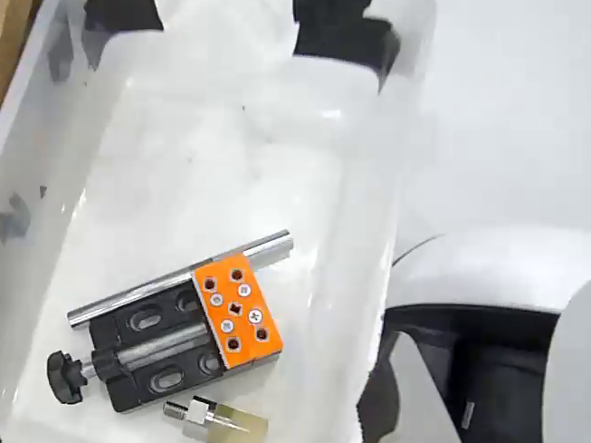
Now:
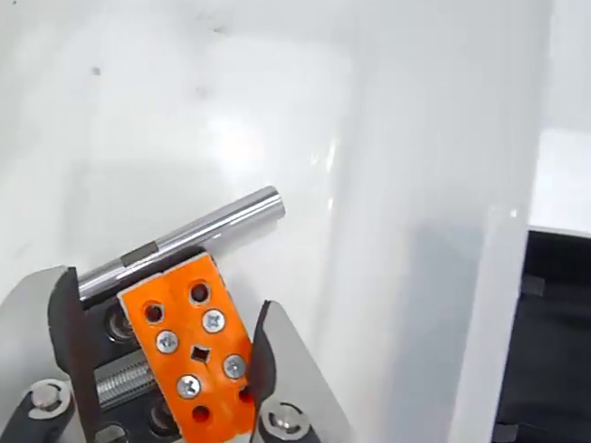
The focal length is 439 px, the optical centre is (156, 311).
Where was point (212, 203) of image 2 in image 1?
[249, 238]
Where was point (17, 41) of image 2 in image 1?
[141, 135]
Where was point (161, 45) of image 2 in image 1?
[227, 142]
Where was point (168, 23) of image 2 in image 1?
[233, 130]
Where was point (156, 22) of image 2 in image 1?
[225, 129]
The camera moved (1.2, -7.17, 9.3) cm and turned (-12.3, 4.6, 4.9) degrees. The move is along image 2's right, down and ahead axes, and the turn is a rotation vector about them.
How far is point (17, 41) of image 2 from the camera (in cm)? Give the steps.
Same point in image 1: (141, 135)
Lens distortion: too large to triangulate
Estimated depth ≈ 18.5 cm
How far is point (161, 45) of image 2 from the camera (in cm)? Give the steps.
Same point in image 1: (227, 142)
Lens distortion: small
Corrected for the turn = (227, 142) rotated by (12.3, -4.6, -4.9) degrees = (177, 20)
Shift in y = 20 - 45 = -25 px
Pixels from centre = 20 - 311 = -291 px
Depth = (focal length · move down - pixels from centre · move ahead) / shift = (439 · (-7.17) - (-291) · 9.3) / (-25) = (-3147.63 - (-2706.3)) / (-25) = -441.33 / (-25) = 17.7 cm
